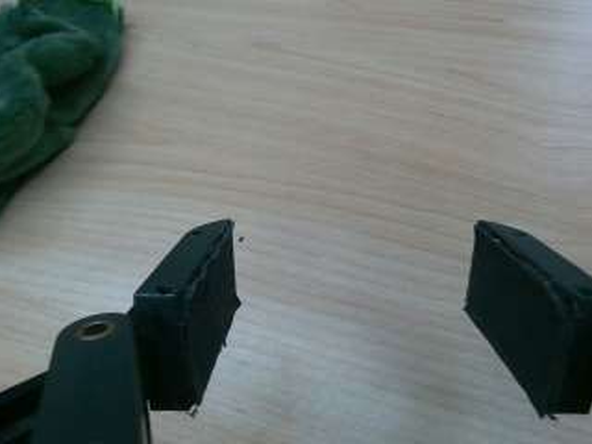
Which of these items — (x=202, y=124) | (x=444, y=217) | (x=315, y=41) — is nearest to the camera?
(x=444, y=217)

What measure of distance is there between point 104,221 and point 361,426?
131mm

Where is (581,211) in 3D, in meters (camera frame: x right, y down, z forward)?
(0.114, -0.004, 0.154)

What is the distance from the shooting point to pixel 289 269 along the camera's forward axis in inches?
6.02

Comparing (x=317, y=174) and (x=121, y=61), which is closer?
(x=317, y=174)

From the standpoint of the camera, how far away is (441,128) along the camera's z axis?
7.39 inches

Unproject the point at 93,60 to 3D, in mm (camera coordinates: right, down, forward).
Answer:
(-106, -85, 215)

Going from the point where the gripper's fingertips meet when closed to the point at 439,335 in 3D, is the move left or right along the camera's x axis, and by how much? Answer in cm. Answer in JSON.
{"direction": "right", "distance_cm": 3.3}

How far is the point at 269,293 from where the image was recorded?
0.486 ft

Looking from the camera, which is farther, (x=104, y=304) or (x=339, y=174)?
(x=339, y=174)

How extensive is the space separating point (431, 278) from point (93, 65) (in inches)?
7.90

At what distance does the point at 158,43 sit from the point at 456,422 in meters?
0.256

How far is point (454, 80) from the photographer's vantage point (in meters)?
0.207

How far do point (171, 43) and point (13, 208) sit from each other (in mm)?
133

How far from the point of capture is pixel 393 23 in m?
0.243

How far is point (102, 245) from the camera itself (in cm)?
16.8

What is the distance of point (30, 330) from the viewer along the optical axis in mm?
149

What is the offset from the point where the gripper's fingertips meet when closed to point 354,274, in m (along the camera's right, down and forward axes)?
(0.007, 0.013, 0.037)

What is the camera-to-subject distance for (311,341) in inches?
5.36

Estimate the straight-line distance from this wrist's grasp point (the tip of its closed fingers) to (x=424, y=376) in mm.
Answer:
52

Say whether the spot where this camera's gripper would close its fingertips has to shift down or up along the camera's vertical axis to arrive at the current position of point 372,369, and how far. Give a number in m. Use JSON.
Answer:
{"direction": "down", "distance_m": 0.041}

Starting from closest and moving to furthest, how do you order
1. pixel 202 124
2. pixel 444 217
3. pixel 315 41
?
pixel 444 217, pixel 202 124, pixel 315 41

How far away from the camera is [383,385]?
0.126 m

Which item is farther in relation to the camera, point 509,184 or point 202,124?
point 202,124

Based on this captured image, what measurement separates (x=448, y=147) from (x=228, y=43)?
0.149 m

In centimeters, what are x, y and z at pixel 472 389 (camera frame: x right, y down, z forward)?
(5.5, 5.2, 12.2)

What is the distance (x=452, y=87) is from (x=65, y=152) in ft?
0.647
